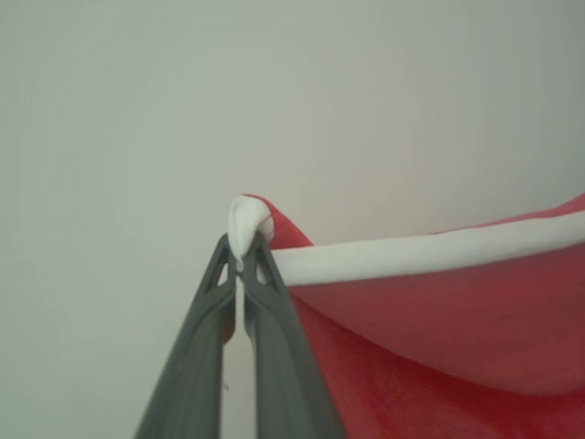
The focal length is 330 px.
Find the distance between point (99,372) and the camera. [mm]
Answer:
The depth is 234 millimetres.
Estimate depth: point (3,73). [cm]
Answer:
It's roughly 22.7 centimetres from the lens.
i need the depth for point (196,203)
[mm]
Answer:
266 millimetres, roughly.
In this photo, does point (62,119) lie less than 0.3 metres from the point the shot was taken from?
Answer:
Yes
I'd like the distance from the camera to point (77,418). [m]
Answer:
Around 0.227 metres.
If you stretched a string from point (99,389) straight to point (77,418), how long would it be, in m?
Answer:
Around 0.029 metres, point to point.
